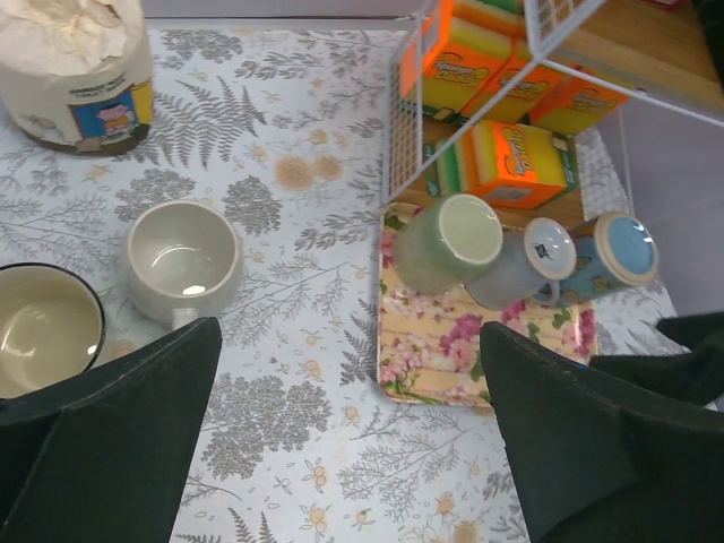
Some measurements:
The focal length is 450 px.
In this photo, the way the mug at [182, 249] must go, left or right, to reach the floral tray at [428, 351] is right.
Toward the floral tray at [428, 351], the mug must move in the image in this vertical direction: down.
